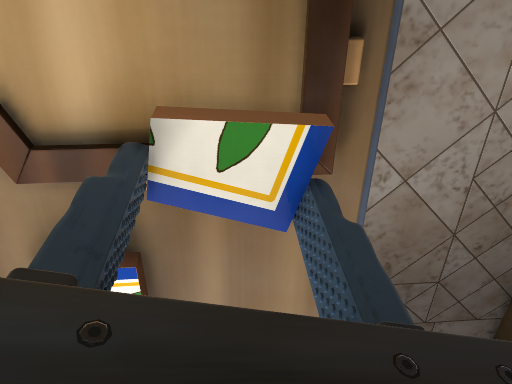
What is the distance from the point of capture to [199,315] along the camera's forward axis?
63mm

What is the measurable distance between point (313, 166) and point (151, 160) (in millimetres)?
60

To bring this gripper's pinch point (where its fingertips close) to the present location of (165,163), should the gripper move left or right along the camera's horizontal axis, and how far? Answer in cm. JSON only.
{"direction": "left", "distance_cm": 2.1}

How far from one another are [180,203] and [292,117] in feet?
0.176

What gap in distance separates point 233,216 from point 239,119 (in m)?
0.040

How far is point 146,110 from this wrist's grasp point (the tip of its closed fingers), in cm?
5.4

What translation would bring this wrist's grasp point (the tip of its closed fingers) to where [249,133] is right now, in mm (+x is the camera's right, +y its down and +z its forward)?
(10, -17, -17)

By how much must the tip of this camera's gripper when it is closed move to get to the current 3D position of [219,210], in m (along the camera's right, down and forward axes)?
(-0.002, 0.011, -0.001)

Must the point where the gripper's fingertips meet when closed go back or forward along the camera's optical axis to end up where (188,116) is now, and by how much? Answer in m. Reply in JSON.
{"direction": "back", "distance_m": 0.018}

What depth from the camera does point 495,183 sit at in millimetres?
1191

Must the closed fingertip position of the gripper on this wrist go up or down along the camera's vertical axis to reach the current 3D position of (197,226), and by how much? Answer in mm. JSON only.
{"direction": "down", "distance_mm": 23}

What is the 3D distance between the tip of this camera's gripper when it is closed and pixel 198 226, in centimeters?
6.9

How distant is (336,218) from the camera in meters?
0.128

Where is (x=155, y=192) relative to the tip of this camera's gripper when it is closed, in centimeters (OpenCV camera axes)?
(-2.6, 0.4, -0.7)

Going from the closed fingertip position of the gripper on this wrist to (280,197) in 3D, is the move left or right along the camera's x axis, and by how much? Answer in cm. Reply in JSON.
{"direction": "right", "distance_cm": 2.1}

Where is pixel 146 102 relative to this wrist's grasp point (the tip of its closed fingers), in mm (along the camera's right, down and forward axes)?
(-37, -36, 18)

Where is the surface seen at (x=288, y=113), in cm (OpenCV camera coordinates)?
(1.2, -3.0, 14.5)

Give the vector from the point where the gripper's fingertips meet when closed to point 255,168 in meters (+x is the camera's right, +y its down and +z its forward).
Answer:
(0.012, -0.005, -0.009)

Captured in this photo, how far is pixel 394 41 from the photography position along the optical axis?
180 mm

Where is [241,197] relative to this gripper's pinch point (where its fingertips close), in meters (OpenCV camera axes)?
(0.006, 0.006, -0.004)
